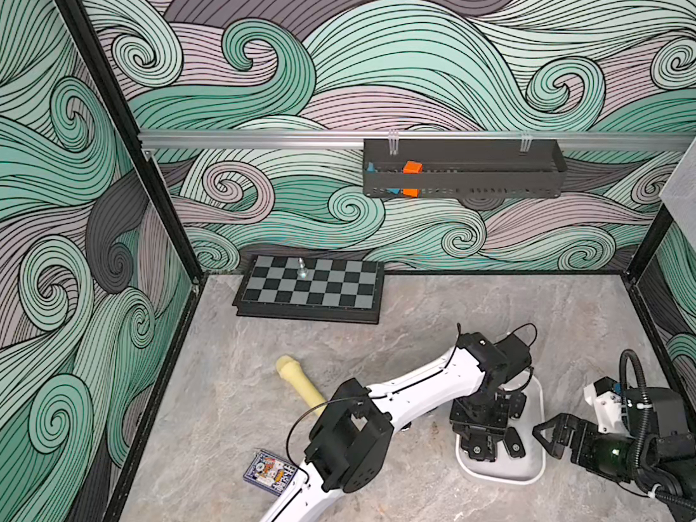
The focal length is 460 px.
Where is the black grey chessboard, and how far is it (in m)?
(274, 286), 1.155 m
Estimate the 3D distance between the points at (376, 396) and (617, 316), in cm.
81.8
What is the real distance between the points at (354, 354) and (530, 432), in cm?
42.1
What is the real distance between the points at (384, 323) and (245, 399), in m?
0.365
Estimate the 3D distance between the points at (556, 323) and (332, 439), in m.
0.720
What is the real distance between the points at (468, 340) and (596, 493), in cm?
43.1
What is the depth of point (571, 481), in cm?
88.2
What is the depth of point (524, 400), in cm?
97.6
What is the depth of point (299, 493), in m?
0.614
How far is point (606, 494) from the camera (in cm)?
86.6
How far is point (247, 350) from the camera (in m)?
1.076
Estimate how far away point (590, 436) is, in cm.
66.9
